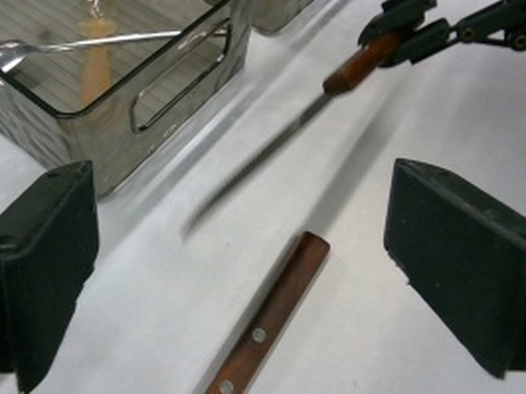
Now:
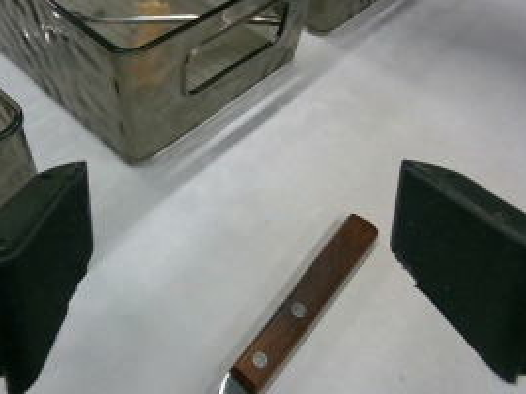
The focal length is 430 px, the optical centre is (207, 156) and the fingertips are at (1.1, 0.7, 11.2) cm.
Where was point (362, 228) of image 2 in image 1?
[316, 245]
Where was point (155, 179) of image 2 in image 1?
[117, 213]
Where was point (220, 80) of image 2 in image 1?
[170, 110]
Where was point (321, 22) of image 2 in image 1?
[270, 22]
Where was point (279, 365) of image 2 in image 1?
[245, 388]
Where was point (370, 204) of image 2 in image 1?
[324, 217]
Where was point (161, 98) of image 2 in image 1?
[112, 140]
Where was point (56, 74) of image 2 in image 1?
[6, 120]
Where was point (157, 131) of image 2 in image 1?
[114, 168]
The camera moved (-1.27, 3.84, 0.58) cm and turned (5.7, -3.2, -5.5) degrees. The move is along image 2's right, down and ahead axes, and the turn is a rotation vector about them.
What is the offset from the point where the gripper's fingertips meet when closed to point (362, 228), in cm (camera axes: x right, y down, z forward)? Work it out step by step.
Same point in image 1: (316, 245)
Lens distortion: small
Corrected for the turn = (316, 245) rotated by (-5.7, 3.2, 5.5) degrees = (334, 304)
Disparity in y = 304 - 228 = 76 px
Pixels from centre = 304 - 156 = 148 px
Depth = (focal length * move down - pixels from centre * move ahead) / disparity = (430 * 3.84 - 148 * 0.58) / 76 = (1651.2 - 85.84) / 76 = 1565.36 / 76 = 20.6 cm
Right of the camera = (x - centre x) * depth / focal length = (362 - 207) * 20.6 / 430 = 7.4 cm
Down from the camera = (y - centre y) * depth / focal length = (228 - 156) * 20.6 / 430 = 3.4 cm
From the fingertips = (right, down, depth) - fingertips = (7.4, 3.4, 20.6) - (1.1, 0.7, 11.2) = (6.3, 2.7, 9.4) cm
If I closed now, would that point be between the fingertips? no
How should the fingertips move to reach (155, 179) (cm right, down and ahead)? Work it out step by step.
Same point in image 1: (117, 213)
Lens distortion: small
Corrected for the turn = (117, 213) rotated by (-5.7, 3.2, 5.5) degrees = (133, 248)
Disparity in y = 248 - 179 = 69 px
Pixels from centre = 248 - 156 = 92 px
Depth = (focal length * move down - pixels from centre * move ahead) / disparity = (430 * 3.84 - 92 * 0.58) / 69 = (1651.2 - 53.36) / 69 = 1597.84 / 69 = 23.2 cm
Right of the camera = (x - centre x) * depth / focal length = (155 - 207) * 23.2 / 430 = -2.8 cm
Down from the camera = (y - centre y) * depth / focal length = (179 - 156) * 23.2 / 430 = 1.2 cm
From the fingertips = (right, down, depth) - fingertips = (-2.8, 1.2, 23.2) - (1.1, 0.7, 11.2) = (-3.9, 0.5, 12.0) cm
If I closed now, would that point be between the fingertips? no
